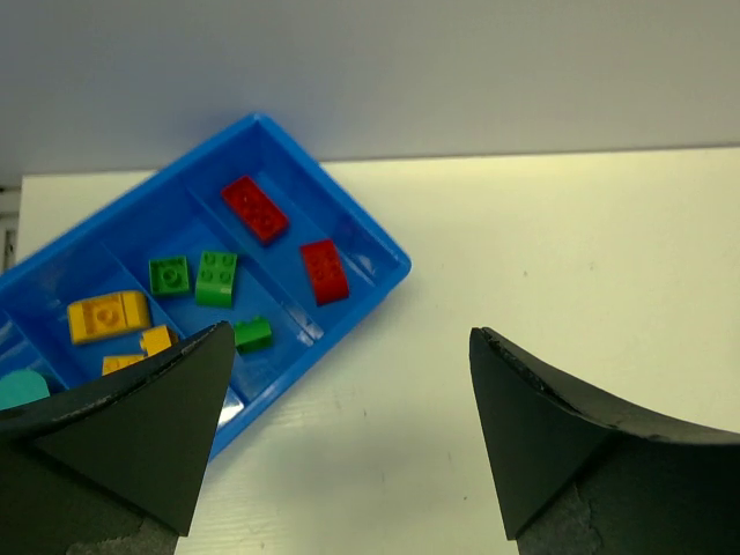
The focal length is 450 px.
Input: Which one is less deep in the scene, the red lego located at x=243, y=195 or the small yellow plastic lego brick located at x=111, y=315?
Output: small yellow plastic lego brick
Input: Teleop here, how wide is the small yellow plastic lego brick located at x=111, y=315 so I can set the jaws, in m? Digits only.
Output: 0.036
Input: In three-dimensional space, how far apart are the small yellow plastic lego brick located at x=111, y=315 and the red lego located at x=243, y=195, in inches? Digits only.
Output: 6.2
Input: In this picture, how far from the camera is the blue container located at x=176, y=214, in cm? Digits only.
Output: 41.1
